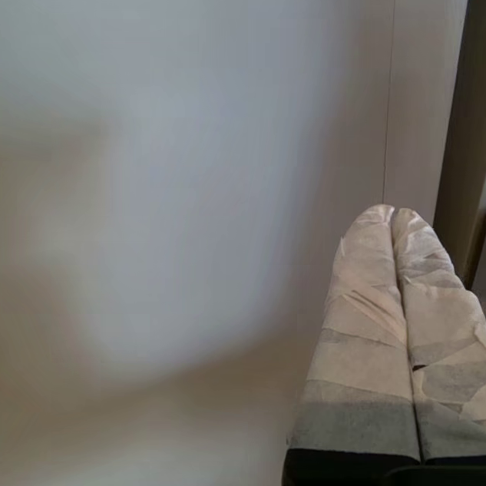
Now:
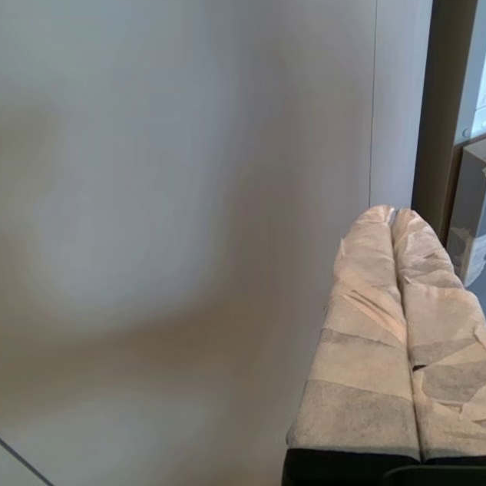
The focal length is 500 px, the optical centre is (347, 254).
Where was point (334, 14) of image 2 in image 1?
[340, 77]
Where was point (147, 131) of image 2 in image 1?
[93, 240]
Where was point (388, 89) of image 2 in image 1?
[404, 156]
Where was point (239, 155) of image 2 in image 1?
[219, 251]
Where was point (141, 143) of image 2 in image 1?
[86, 255]
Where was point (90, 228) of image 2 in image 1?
[24, 360]
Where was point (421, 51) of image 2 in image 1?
[446, 109]
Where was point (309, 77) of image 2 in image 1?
[307, 154]
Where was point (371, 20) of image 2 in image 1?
[387, 79]
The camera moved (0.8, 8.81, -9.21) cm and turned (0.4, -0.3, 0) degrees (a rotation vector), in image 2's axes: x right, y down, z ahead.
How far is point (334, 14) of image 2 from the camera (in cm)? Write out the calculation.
Match in image 1: (340, 77)
Lens distortion: small
Corrected for the turn = (340, 77) rotated by (-0.4, 0.3, 0) degrees = (343, 81)
Parallax in y = 81 − 14 = 67 px
Pixels from centre = 81 − 254 = -173 px
Depth = (focal length × move down − pixels from centre × move ahead) ÷ parallax = (500 × 8.81 − (-173) × (-9.21)) ÷ 67 = (4405 − 1593.33) ÷ 67 = 2811.67 ÷ 67 = 42.0 cm
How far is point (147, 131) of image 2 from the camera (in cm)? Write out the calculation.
Match in image 1: (93, 240)
Lens distortion: small
Corrected for the turn = (93, 240) rotated by (-0.4, 0.3, 0) degrees = (96, 244)
Parallax in y = 244 − 131 = 113 px
Pixels from centre = 244 − 254 = -10 px
Depth = (focal length × move down − pixels from centre × move ahead) ÷ parallax = (500 × 8.81 − (-10) × (-9.21)) ÷ 113 = (4405 − 92.1) ÷ 113 = 4312.9 ÷ 113 = 38.2 cm
